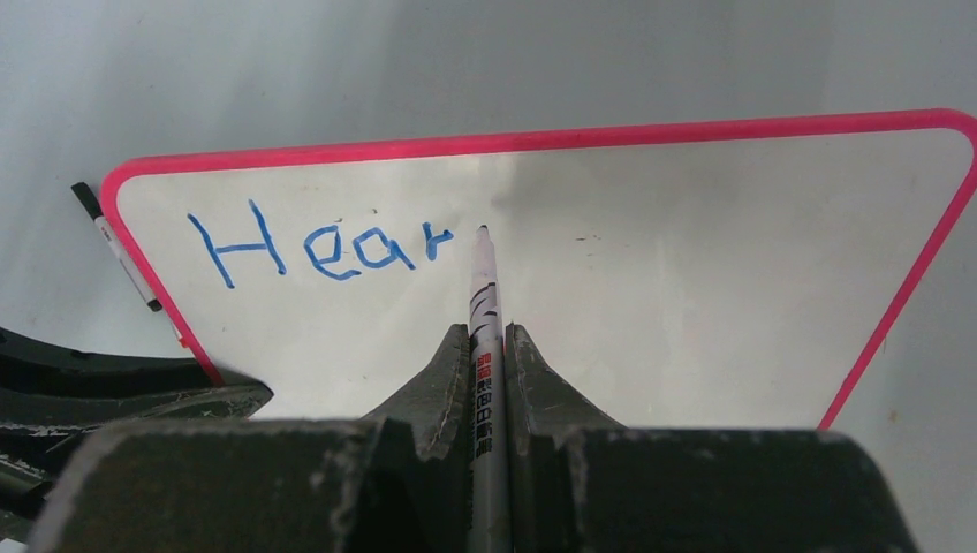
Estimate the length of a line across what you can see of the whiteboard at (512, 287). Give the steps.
True span ≈ 35.0 cm
Edge pixels: (165, 306), (926, 265)
Span in the image = √((926 − 165)² + (306 − 265)²) = 762 px
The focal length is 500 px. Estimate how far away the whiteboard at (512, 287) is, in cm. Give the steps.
Depth = focal length × true span ÷ span in the image = 500 × 35.0 ÷ 762 = 23.0 cm
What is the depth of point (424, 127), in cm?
42.9
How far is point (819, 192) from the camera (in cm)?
19.6
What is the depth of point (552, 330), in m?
0.243
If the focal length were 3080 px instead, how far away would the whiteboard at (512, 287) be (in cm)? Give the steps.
Depth = focal length × true span ÷ span in the image = 3080 × 35.0 ÷ 762 = 141.5 cm
